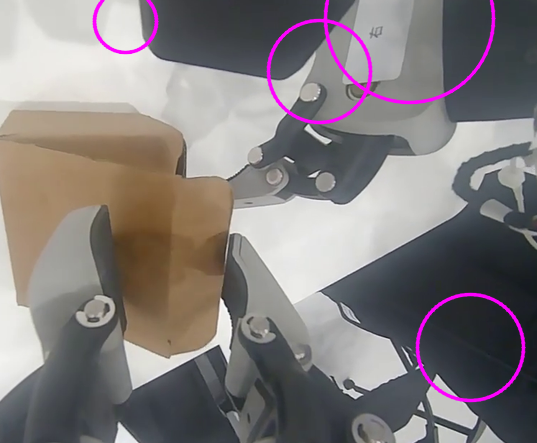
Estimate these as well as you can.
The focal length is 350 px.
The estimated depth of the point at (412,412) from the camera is 157.4 cm.
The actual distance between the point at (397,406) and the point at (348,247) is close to 137.8 cm.
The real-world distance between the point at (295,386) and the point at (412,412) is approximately 179.3 cm.
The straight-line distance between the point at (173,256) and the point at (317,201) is 23.0 cm.
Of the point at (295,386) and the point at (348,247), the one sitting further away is the point at (348,247).
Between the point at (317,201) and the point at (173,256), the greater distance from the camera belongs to the point at (317,201).
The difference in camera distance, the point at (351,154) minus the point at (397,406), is -133.4 cm.
